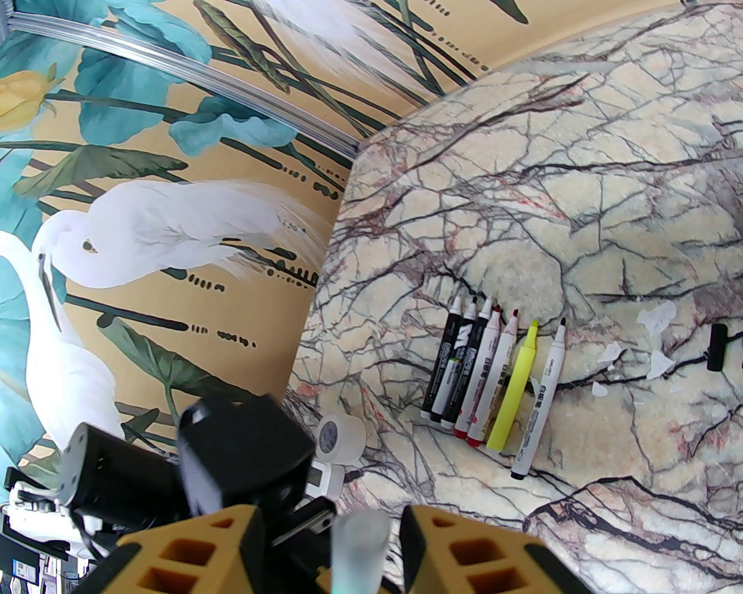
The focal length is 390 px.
1. Cropping away the half of the image with the yellow marker at column 527, row 351, which half would be kept, right or left?
left
2. A hand reaching in from which edge of the photo is less likely to knock the white marker at column 553, row 366, right or left?
left
